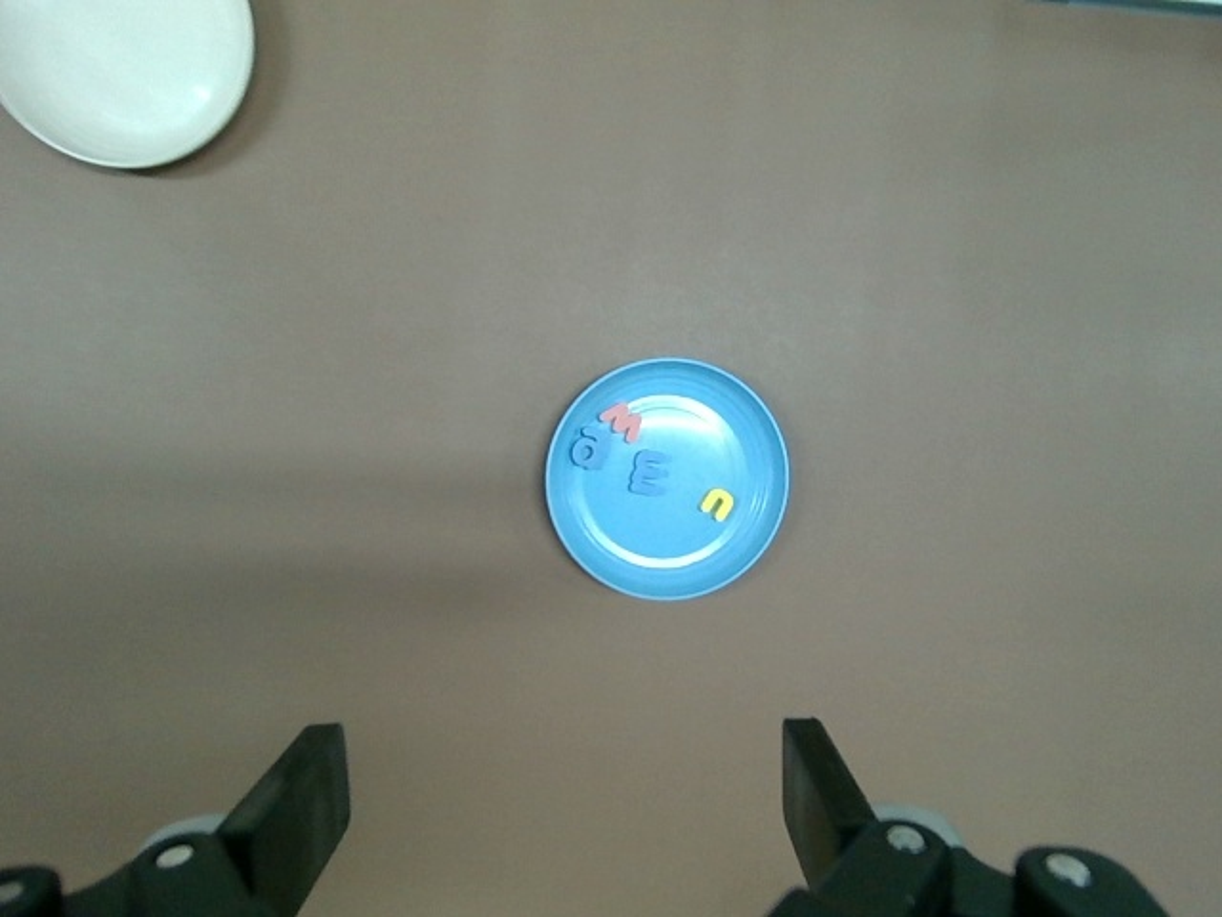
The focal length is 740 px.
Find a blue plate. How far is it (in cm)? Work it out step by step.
Location: (669, 463)
Edges: (547, 479), (787, 479)
Size in pixels = 787 - 547 = 240 px
Actual size ≈ 19.6 cm
Distance = focal length × actual size / size in pixels = 740 × 19.6 / 240 = 60.4 cm
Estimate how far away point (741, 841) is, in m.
0.651
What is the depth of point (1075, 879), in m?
0.092
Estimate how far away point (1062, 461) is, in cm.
63.4
